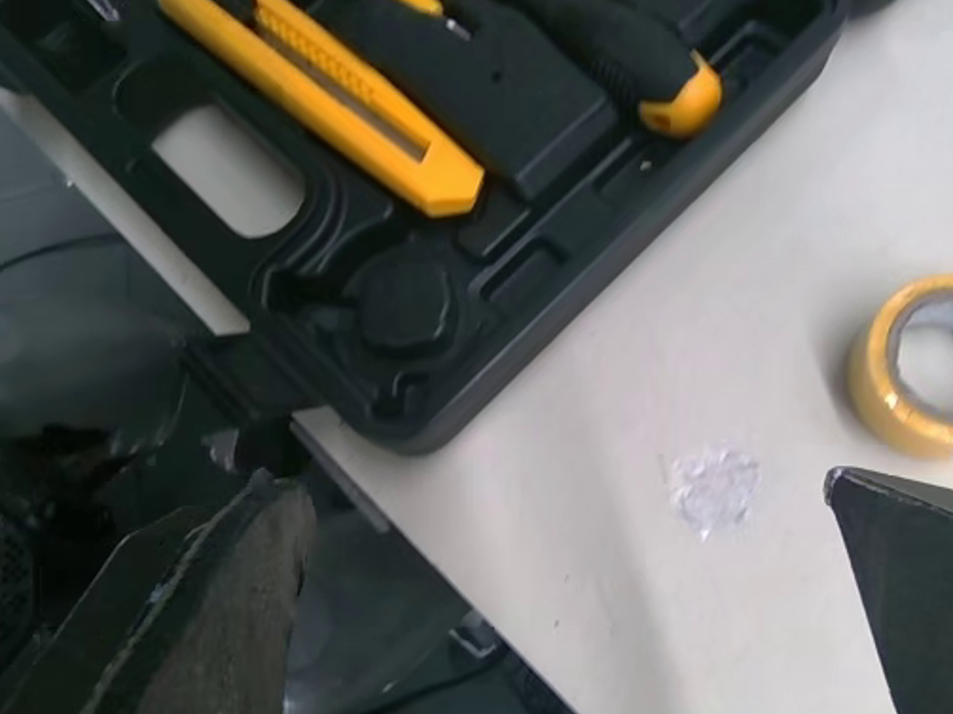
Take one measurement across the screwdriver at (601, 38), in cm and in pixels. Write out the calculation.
True span ≈ 2.0 cm
Edge pixels: (582, 62), (630, 6)
Apparent span = √((630 - 582)² + (62 - 6)²) = 74 px
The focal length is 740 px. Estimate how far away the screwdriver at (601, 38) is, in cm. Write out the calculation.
Distance = focal length × true span / apparent span = 740 × 2.0 / 74 = 20.0 cm
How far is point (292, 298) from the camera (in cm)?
20.6
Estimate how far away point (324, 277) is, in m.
0.204
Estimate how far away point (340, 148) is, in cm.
21.0
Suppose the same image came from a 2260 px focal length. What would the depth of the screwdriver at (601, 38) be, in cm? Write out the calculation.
Distance = focal length × true span / apparent span = 2260 × 2.0 / 74 = 61.1 cm
